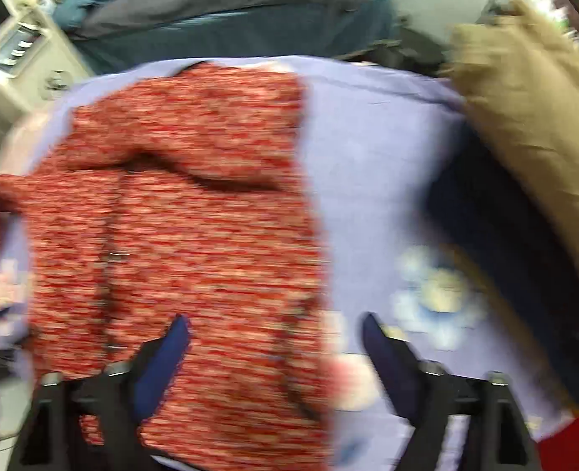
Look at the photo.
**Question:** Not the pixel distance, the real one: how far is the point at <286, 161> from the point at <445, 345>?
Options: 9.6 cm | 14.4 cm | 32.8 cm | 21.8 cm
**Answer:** 32.8 cm

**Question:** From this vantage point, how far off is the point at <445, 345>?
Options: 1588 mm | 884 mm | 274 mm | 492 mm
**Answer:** 274 mm

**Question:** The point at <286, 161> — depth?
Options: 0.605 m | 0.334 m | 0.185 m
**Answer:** 0.334 m

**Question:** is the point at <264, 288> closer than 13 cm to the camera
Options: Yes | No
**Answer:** No

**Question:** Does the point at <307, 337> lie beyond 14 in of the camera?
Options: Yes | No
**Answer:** No

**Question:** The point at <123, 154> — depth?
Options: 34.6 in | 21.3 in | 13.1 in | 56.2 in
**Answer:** 13.1 in

